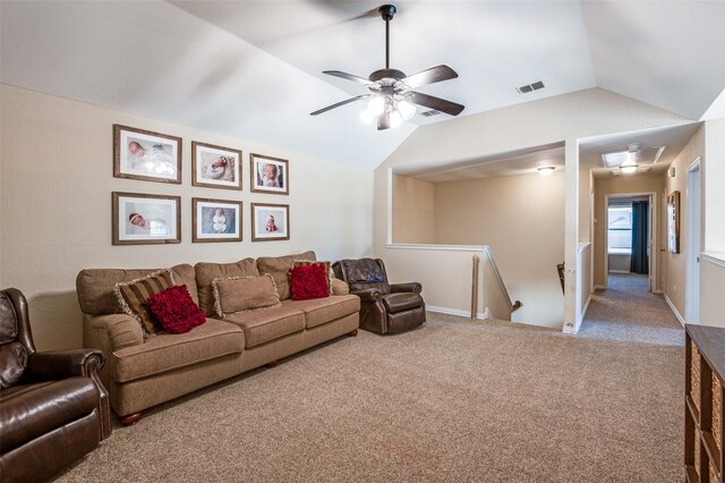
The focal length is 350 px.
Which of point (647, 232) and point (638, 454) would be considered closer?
point (638, 454)

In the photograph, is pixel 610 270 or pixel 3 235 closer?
pixel 3 235

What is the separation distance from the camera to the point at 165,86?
321 cm

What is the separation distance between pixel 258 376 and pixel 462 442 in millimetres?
1815

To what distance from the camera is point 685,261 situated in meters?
4.62

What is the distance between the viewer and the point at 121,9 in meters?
2.52

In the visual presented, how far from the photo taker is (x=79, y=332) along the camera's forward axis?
120 inches

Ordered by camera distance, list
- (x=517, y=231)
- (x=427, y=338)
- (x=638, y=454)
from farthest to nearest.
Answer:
(x=517, y=231)
(x=427, y=338)
(x=638, y=454)

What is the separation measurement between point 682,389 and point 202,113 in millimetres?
4930

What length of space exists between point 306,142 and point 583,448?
4320 millimetres

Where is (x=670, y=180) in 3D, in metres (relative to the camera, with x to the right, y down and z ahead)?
(5.20, -1.03, 5.98)

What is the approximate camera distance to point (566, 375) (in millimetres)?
3068

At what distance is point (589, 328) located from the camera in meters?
4.56

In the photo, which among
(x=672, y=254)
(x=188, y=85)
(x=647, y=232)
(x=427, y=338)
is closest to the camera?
(x=188, y=85)

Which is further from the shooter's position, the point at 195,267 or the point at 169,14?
the point at 195,267

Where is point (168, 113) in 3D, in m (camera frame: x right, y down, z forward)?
(-1.92, -1.26, 3.50)

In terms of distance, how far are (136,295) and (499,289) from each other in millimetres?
5066

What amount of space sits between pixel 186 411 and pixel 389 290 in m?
3.04

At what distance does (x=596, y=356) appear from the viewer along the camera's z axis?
353 cm

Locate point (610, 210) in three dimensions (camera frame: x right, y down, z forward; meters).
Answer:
(7.82, -0.98, 11.16)

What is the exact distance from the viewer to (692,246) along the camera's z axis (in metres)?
4.44

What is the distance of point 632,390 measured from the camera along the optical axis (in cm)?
277

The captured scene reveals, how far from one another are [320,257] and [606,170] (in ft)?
18.3
